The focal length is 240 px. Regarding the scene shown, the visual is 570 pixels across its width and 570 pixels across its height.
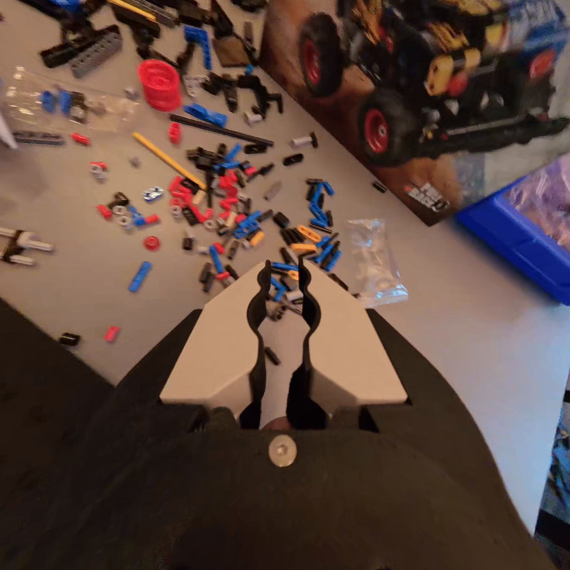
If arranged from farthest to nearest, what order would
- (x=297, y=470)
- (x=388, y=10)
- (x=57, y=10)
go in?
(x=57, y=10)
(x=388, y=10)
(x=297, y=470)

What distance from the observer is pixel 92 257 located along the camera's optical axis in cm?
17.4

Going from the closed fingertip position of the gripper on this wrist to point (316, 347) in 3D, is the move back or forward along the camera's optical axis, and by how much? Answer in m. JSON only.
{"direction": "back", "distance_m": 0.075}

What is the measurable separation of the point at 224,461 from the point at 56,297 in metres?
0.185

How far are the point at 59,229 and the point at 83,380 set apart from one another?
0.109m

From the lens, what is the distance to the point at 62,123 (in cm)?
18.8

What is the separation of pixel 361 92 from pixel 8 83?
0.284 metres

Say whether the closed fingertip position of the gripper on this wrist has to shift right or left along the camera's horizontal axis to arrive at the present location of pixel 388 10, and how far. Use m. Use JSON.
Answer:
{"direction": "right", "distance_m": 0.072}

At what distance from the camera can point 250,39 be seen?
0.256 m

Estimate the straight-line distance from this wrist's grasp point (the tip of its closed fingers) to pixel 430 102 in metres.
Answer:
0.177

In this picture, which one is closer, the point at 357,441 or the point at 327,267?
the point at 357,441

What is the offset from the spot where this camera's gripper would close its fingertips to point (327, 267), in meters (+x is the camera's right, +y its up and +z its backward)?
(0.039, 0.001, -0.068)

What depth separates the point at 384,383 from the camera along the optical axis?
6.7 centimetres

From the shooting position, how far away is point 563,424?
118.6 centimetres

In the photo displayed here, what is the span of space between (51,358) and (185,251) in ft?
0.348

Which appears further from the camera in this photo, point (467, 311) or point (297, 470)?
point (467, 311)

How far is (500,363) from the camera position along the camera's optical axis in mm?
253

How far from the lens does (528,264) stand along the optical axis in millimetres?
262

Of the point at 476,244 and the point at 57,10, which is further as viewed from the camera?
the point at 476,244

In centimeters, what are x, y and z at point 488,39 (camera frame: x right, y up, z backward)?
(12.8, 15.4, -15.0)

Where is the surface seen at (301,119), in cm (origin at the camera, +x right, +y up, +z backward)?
(1.8, 17.8, -25.7)

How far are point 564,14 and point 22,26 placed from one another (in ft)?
1.245

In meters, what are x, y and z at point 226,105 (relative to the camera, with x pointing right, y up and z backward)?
(-0.058, 0.177, -0.236)

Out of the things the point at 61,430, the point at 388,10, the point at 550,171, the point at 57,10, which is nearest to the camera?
the point at 61,430

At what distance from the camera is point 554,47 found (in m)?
0.138

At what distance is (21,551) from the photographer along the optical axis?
0.119 metres

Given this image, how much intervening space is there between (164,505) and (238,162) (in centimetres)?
23.4
